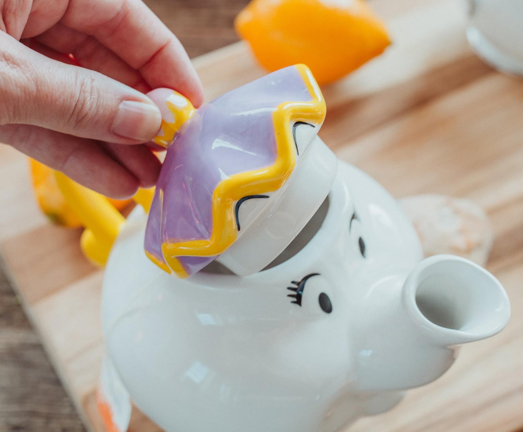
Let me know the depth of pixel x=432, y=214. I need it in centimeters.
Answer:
Approx. 43.6 cm
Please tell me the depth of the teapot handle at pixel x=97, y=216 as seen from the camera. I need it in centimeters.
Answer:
Approx. 38.8 cm
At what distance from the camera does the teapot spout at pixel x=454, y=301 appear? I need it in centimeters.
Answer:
Approx. 31.6 cm
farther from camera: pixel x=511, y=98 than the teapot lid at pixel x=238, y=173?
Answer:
Yes
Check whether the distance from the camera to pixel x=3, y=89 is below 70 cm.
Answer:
Yes
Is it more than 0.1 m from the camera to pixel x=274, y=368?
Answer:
Yes
